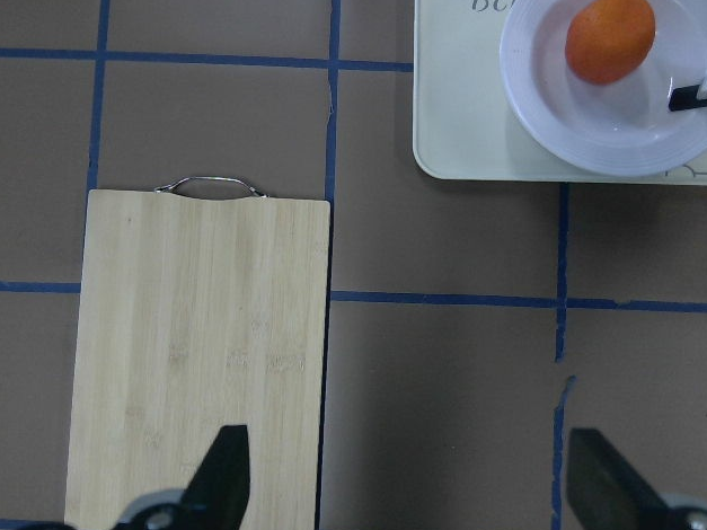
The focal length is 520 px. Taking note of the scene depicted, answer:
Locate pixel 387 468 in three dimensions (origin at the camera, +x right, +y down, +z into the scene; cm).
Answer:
(3.4, 20.4, 52.1)

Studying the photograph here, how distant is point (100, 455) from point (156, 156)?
303mm

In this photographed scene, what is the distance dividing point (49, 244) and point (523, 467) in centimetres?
52.9

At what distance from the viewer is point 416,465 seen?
0.521 m

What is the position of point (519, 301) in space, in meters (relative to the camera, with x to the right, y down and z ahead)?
(0.168, 0.037, 0.528)

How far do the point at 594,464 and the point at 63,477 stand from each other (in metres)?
0.547

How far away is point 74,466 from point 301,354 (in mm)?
248

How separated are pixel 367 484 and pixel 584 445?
425 mm

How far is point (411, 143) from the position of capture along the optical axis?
1.761ft

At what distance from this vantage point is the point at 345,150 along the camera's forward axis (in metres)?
0.536

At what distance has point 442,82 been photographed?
0.538 meters

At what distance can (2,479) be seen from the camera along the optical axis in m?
0.518

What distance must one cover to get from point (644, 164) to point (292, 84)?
1.197ft

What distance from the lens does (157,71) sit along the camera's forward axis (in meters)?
0.538

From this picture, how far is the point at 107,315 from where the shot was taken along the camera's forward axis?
20.51 inches

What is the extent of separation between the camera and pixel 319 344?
0.521m

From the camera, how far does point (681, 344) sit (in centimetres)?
52.6

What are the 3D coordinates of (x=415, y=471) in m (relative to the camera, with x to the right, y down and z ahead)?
(0.062, 0.207, 0.521)
